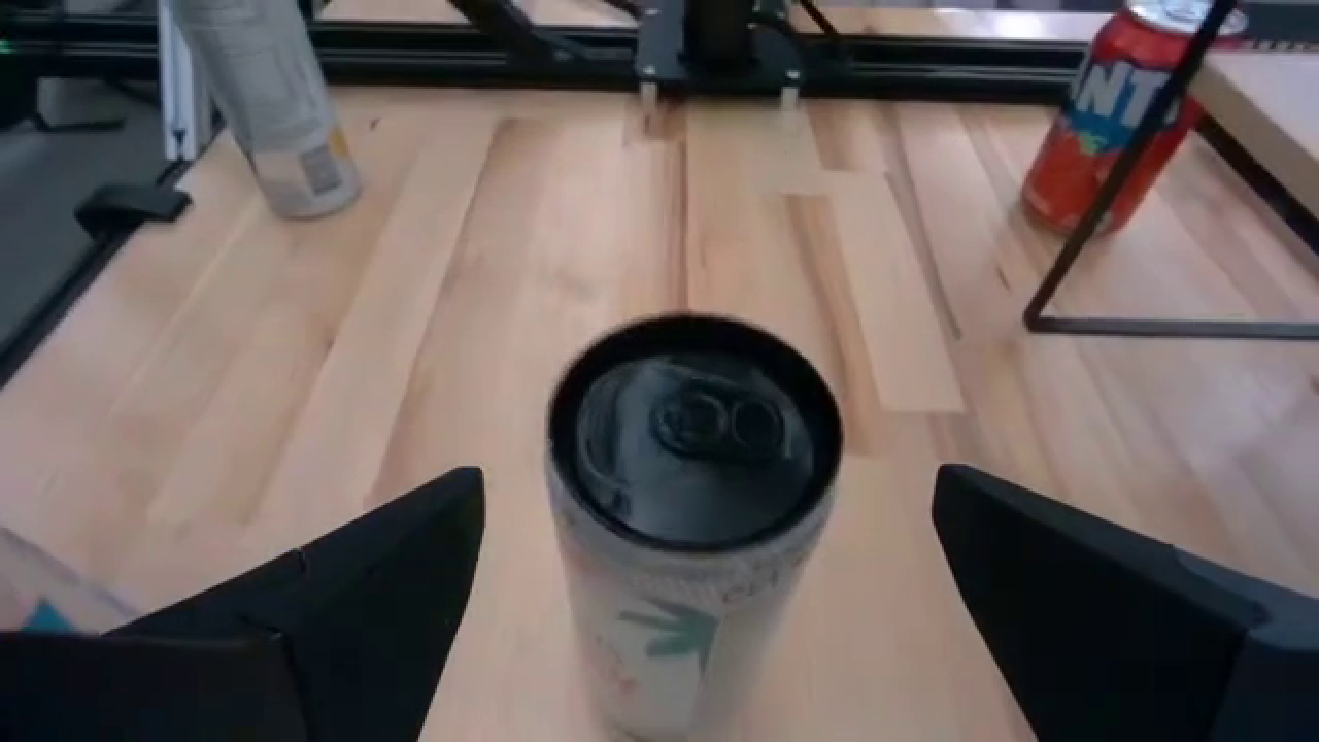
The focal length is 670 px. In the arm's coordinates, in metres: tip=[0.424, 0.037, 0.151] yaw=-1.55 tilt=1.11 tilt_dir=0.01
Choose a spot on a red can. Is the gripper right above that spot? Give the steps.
Red can: pixel (1142, 40)
Spot straight below the gripper: (716, 513)
Offset right in the image ~ 0.234 m
Offset up in the image ~ 0.292 m
Image right, in the arm's axes = (cos(yaw), sin(yaw)) = (cos(-1.55), sin(-1.55)) = (0.021, -1.000)
Image up, in the arm's axes = (-sin(yaw), cos(yaw)) = (1.000, 0.021)
Move = offset right * image right + offset up * image up = 0.234 * (0.021, -1.000) + 0.292 * (1.000, 0.021) = (0.297, -0.228) m
Target = tip + move = (0.424, 0.037) + (0.297, -0.228) = (0.721, -0.191) m
Distance to move = sqrt(0.297**2 + (-0.228)**2) = 0.374 m
Lined up (within 0.02 m)? 0.374 >= 0.02, so no
